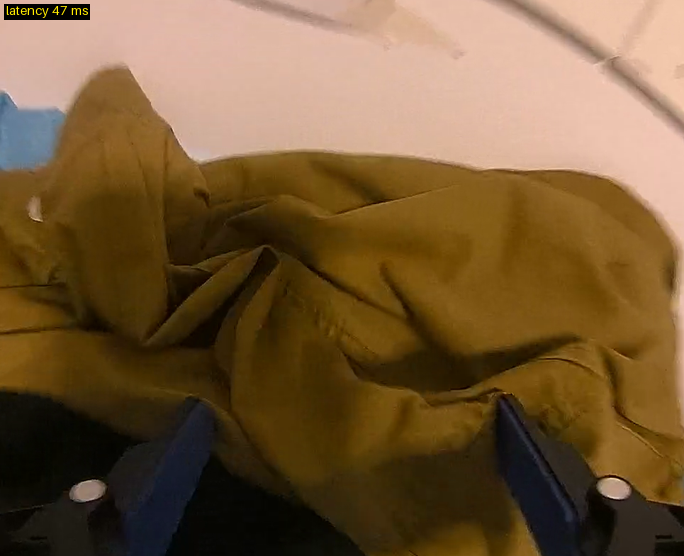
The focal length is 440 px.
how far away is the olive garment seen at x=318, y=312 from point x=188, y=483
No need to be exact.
approximately 59 mm
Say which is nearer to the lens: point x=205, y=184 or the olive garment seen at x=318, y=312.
the olive garment seen at x=318, y=312
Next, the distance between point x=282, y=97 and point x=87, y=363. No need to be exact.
approximately 150 mm
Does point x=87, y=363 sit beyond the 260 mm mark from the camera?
no
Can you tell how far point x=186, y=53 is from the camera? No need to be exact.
approximately 186 mm
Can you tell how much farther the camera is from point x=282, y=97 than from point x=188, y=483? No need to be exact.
approximately 111 mm
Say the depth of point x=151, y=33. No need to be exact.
approximately 177 mm
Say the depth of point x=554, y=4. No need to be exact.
approximately 147 mm
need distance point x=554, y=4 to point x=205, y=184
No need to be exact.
approximately 164 mm
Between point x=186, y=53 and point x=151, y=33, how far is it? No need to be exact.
approximately 23 mm
